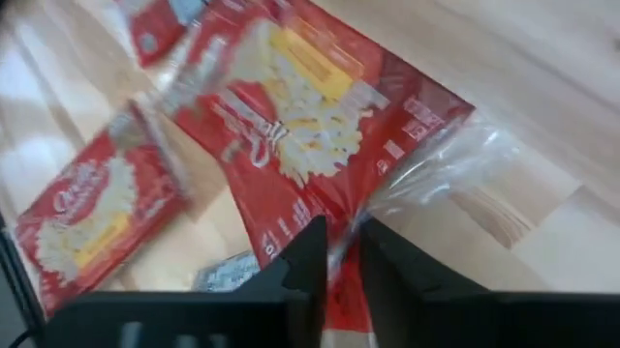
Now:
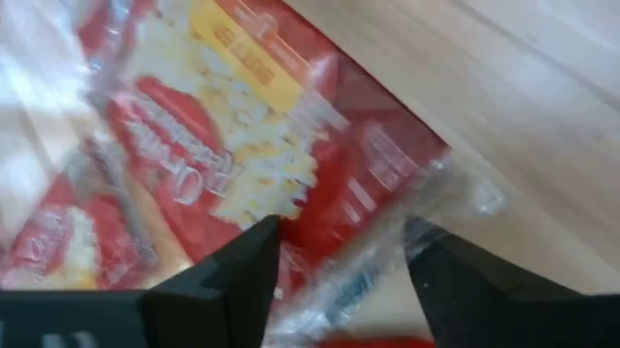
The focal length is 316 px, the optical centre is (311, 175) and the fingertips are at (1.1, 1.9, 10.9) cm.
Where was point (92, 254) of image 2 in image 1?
[127, 198]
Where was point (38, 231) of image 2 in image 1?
[67, 185]
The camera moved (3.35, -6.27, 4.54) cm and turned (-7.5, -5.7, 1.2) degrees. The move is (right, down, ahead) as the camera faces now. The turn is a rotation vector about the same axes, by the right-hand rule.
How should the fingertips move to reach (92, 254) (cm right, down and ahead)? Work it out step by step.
Match in image 1: (127, 198)
Lens distortion: small
Corrected for the turn = (127, 198) rotated by (7.5, 5.7, -1.2) degrees = (167, 160)
Disparity in y = 160 - 254 = -94 px
Pixels from centre = 160 - 175 = -15 px
Depth = (focal length · move down - pixels from centre · move ahead) / disparity = (316 · (-6.27) - (-15) · 4.54) / (-94) = (-1981.32 - (-68.1)) / (-94) = -1913.22 / (-94) = 20.4 cm
Right of the camera ≈ -14.4 cm
Down from the camera ≈ 5.2 cm
Offset = (right, down, depth) - fingertips = (-14.4, 5.2, 20.4) - (1.1, 1.9, 10.9) = (-15.5, 3.3, 9.5) cm
Would closing now pinch that exact spot? no
